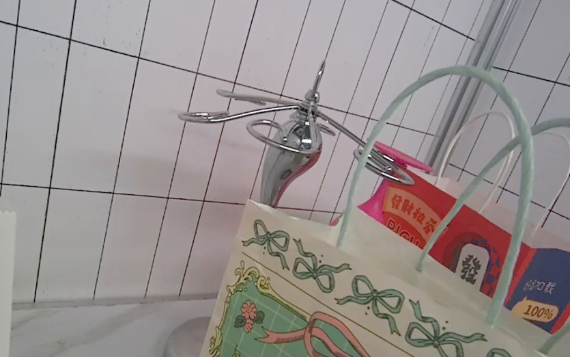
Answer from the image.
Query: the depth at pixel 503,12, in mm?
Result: 829 mm
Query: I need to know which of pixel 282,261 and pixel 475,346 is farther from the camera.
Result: pixel 282,261
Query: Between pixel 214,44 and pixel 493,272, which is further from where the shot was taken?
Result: pixel 214,44
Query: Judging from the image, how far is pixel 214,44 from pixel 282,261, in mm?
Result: 388 mm
